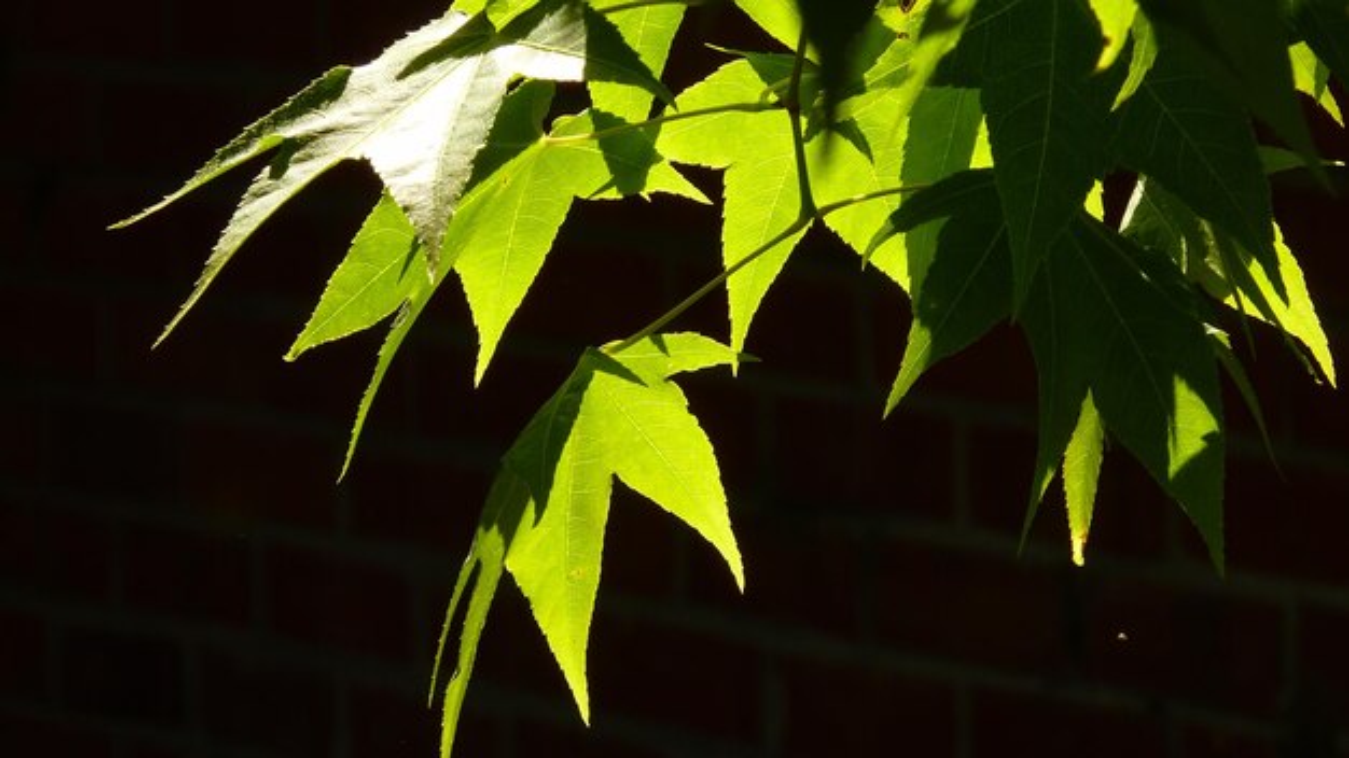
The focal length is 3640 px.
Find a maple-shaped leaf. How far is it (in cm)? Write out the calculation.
Position in the image: (490, 229)
Edge pixels: (291, 354), (636, 130)
Size in the image = √((636 - 291)² + (354 - 130)²) = 411 px
True size ≈ 11.0 cm
Distance = focal length × true size / size in the image = 3640 × 11.0 / 411 = 97.4 cm
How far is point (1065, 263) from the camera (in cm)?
91.1
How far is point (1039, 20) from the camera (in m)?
0.836
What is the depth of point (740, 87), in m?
0.960
